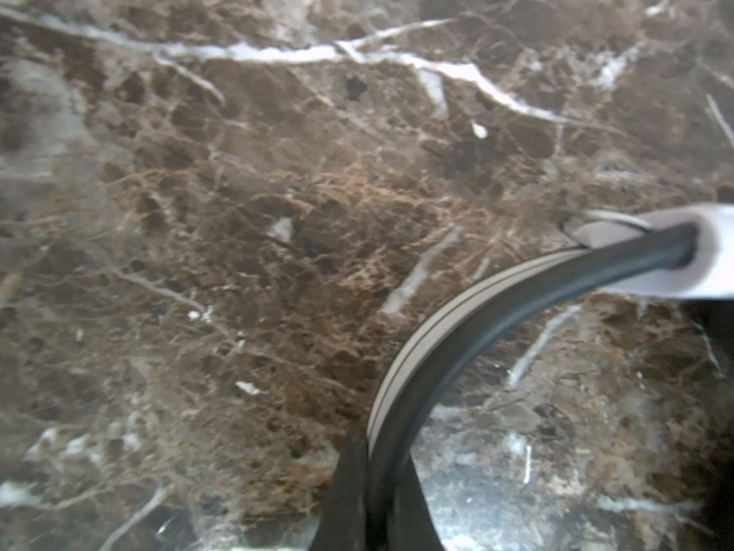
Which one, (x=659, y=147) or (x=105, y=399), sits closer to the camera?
(x=105, y=399)

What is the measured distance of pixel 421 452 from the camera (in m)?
0.108

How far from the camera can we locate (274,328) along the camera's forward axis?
104 millimetres

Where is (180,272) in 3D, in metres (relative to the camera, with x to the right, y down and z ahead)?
(-0.060, -0.001, 0.101)

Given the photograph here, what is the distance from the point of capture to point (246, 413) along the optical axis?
10.1cm

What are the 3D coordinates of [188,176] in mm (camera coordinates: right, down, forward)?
(-59, -31, 104)

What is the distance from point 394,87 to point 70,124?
0.108 m

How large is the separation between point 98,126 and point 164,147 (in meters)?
0.021

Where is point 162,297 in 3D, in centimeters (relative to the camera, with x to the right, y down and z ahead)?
(-6.6, 0.6, 10.0)

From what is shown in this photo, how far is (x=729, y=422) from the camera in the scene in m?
0.125

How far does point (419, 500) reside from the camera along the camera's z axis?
0.063 meters

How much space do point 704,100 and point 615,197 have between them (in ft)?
0.216

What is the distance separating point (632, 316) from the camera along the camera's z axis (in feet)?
0.402

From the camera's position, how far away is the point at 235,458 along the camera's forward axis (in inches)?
3.92

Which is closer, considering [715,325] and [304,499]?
[304,499]

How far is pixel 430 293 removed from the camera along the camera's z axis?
0.112 m

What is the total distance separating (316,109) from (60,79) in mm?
81

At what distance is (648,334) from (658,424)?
1.32 inches

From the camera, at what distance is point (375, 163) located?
0.369 ft

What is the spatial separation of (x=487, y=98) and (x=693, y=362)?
13.2 centimetres
